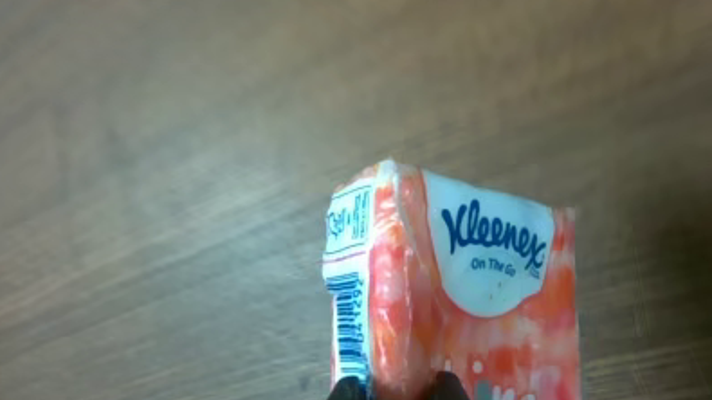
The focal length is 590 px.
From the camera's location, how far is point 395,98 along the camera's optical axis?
0.712 feet

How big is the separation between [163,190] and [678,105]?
0.700 ft

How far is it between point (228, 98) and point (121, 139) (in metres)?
0.07

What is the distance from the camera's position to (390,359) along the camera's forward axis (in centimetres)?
9.1

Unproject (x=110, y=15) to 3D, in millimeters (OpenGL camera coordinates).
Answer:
(-123, 93, -305)

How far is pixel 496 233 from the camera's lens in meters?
0.11

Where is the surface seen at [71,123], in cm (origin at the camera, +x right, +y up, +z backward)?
(-14.5, 3.9, -31.1)

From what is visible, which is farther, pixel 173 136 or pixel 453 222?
pixel 173 136

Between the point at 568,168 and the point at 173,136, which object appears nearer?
the point at 568,168

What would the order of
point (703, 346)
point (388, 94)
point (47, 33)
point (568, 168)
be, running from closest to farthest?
point (703, 346) → point (568, 168) → point (388, 94) → point (47, 33)

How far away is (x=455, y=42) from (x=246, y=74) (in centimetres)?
9.5

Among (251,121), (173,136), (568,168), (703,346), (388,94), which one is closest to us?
(703,346)

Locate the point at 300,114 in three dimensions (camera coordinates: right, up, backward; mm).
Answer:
(-22, 34, -239)

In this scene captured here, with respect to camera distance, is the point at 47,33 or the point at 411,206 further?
the point at 47,33

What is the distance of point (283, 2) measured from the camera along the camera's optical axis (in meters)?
0.25

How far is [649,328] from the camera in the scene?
16.7cm

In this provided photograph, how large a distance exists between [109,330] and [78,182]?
77mm

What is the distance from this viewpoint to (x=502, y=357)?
4.15 inches

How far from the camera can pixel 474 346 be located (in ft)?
0.34

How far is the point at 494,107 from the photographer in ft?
0.65

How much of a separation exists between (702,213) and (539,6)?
8.5 centimetres

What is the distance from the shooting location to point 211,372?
0.25m

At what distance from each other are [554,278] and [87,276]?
24.5 cm
